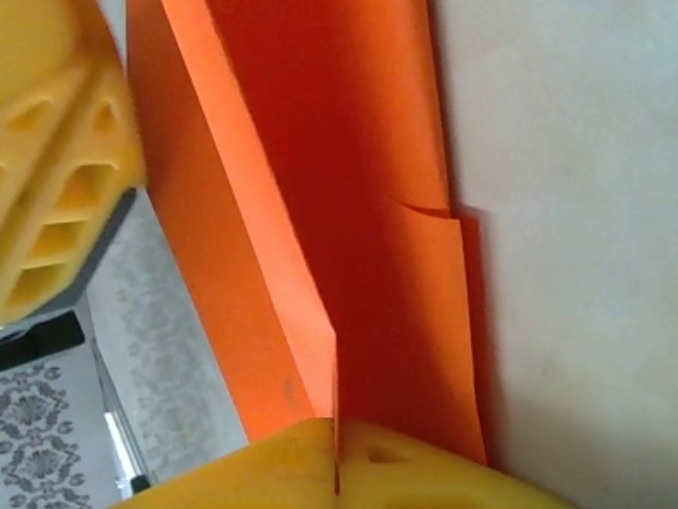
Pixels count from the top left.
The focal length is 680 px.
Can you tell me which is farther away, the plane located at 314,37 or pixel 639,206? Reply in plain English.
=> Between the plane located at 314,37 and pixel 639,206, the more distant from the lens is the plane located at 314,37.
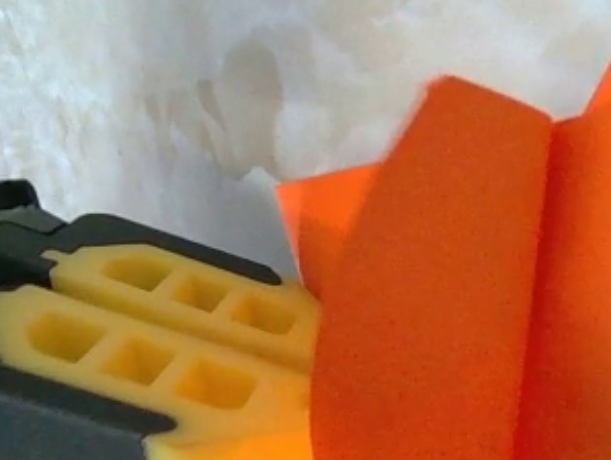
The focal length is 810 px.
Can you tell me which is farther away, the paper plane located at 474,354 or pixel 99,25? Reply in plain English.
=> Between the paper plane located at 474,354 and pixel 99,25, the more distant from the lens is pixel 99,25.
